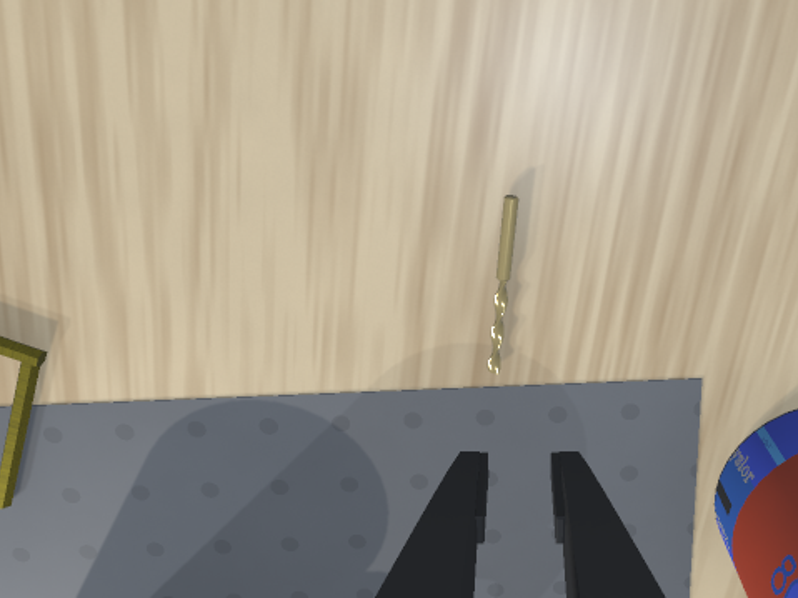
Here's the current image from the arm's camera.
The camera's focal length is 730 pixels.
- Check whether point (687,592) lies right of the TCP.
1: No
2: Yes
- 2
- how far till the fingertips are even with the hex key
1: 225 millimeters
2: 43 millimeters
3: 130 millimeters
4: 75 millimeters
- 4
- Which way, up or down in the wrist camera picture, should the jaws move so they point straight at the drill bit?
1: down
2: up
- 2
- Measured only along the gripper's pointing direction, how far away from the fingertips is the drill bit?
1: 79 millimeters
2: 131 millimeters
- 1
